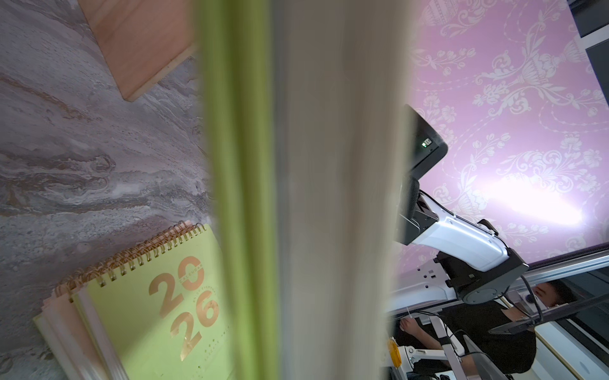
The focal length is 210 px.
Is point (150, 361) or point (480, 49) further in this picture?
point (480, 49)

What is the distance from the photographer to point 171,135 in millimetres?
385

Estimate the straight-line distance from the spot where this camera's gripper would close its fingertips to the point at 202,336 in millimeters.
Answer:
190

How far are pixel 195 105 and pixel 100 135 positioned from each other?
9.50 inches

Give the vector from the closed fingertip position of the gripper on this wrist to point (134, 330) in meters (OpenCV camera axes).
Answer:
(-0.136, 0.059, 0.077)

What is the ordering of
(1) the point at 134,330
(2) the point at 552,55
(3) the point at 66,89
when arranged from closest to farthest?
1. (1) the point at 134,330
2. (3) the point at 66,89
3. (2) the point at 552,55

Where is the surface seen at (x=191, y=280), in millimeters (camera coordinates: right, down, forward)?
(-121, 96, 233)

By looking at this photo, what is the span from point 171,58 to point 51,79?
0.131 meters

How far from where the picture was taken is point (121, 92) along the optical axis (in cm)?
32.3

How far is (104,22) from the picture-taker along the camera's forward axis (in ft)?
1.024

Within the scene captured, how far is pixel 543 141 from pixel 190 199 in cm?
95.4

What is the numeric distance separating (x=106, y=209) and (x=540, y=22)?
41.72 inches

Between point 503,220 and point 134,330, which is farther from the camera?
point 503,220

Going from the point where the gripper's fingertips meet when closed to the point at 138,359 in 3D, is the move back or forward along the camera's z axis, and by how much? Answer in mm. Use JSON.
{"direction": "forward", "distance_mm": 74}

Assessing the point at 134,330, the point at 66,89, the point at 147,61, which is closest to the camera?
the point at 134,330

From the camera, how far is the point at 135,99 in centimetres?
33.2

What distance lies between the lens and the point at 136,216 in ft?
0.898

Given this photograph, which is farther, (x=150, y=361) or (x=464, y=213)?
(x=464, y=213)

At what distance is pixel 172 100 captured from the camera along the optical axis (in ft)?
1.390

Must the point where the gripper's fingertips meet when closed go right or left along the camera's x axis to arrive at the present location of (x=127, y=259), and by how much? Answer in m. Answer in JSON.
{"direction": "left", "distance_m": 0.157}

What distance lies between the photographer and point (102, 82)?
0.998ft

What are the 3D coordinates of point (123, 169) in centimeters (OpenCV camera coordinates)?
(-23.8, -2.2, 28.3)

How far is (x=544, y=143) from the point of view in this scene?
629 millimetres

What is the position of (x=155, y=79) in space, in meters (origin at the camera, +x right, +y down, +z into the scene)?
(-0.215, -0.148, 0.312)

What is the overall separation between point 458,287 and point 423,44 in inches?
26.06

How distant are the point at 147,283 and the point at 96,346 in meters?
0.048

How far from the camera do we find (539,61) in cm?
60.6
